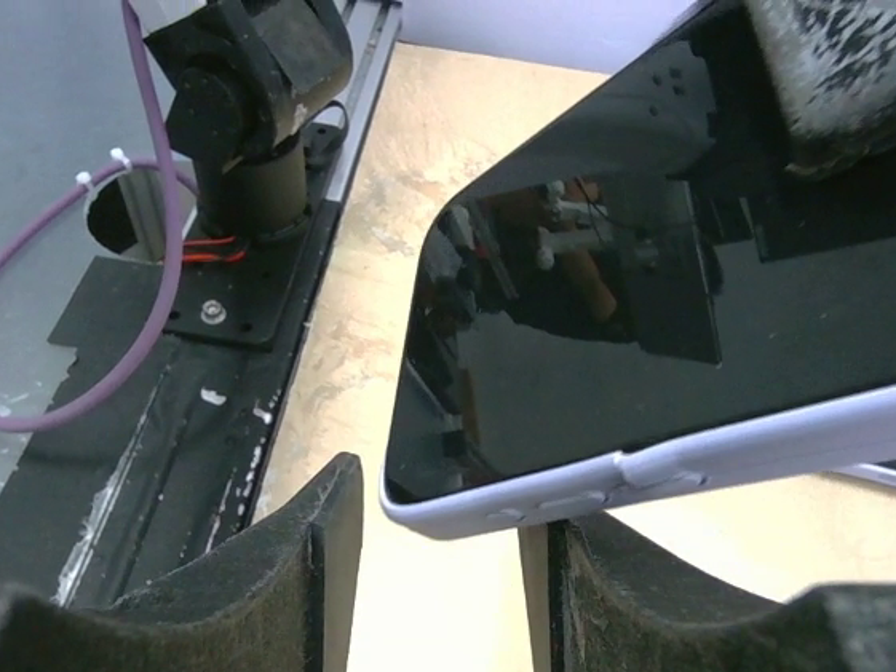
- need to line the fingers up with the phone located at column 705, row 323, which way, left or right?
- right
